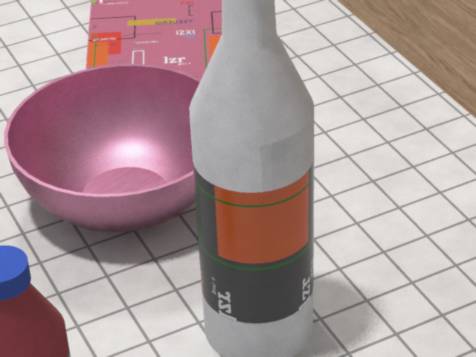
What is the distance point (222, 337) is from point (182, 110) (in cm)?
24.0

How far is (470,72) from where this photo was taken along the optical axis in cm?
227.8

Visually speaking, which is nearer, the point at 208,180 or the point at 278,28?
the point at 208,180

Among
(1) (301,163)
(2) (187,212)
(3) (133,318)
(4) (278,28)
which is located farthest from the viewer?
(4) (278,28)

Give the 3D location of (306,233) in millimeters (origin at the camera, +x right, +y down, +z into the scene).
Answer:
(43, 35, 794)

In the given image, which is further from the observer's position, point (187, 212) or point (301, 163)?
point (187, 212)

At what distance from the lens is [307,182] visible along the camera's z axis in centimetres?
77.2

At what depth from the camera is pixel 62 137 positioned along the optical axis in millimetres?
1011

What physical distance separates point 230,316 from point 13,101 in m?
0.378

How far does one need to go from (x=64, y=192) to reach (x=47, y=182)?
99 millimetres

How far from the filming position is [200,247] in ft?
2.668

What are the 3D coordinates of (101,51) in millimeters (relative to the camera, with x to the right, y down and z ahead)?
(-125, -116, 1142)

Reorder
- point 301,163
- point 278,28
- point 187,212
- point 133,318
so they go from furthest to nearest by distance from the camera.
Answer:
1. point 278,28
2. point 187,212
3. point 133,318
4. point 301,163

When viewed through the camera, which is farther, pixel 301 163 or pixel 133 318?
pixel 133 318

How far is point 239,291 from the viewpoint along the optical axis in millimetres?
804

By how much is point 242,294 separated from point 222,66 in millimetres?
162

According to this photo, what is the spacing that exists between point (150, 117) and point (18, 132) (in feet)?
0.373

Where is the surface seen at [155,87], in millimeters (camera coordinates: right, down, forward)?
(-68, -74, 1020)

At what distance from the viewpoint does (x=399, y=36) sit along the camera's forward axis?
2.383 metres

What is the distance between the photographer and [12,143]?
0.955 metres

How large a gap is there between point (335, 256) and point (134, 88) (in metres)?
0.226

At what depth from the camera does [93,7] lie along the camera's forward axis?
1205mm

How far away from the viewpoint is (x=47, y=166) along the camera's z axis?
99.3 centimetres
